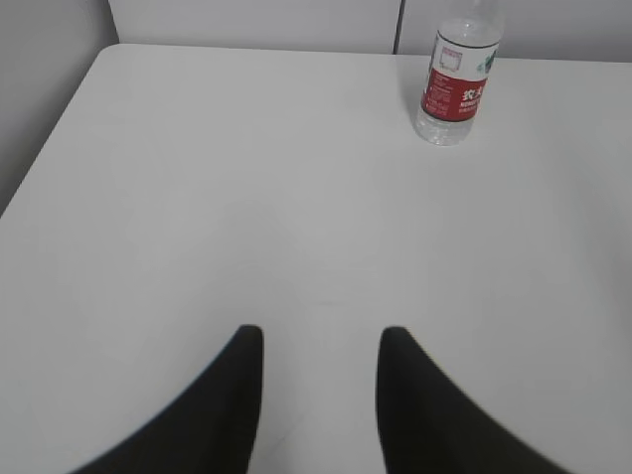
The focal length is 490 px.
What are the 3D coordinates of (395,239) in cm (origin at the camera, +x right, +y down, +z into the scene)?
(7.1, 0.3, 43.4)

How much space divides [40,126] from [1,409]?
0.345m

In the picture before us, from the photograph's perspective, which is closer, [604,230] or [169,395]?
[169,395]

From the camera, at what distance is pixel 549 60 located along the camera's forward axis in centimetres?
69.9

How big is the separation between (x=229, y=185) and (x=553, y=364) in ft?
1.042

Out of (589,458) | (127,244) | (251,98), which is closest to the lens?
(589,458)

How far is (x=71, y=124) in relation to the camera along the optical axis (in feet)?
1.765

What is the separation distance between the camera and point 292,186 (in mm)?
480

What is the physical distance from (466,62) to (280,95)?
0.228m

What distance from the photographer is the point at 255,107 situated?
57.2cm

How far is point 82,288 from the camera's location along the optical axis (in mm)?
391

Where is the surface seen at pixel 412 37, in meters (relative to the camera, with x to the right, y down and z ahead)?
(0.136, -0.281, 0.680)

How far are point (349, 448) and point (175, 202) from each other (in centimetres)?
27.0

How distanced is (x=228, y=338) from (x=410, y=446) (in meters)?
0.286

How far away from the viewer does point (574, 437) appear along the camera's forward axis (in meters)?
0.321

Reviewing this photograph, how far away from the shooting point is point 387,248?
0.427 metres

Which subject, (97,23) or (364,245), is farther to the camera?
(97,23)

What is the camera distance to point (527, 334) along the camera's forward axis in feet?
1.222

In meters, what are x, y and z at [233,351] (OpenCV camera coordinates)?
(-0.017, 0.024, 0.103)

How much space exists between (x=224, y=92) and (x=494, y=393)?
17.54 inches

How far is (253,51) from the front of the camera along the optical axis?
26.18 inches

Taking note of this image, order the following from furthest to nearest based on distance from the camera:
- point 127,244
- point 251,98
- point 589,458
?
point 251,98
point 127,244
point 589,458

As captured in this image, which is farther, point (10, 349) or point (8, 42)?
point (8, 42)
